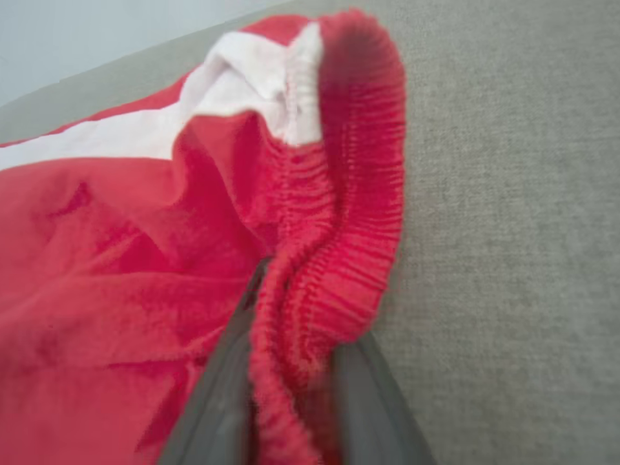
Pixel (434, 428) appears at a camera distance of 7 centimetres.
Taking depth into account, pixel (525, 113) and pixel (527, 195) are 3 centimetres apart.
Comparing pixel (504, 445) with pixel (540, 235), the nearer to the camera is pixel (504, 445).
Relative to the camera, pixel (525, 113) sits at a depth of 11 centimetres.
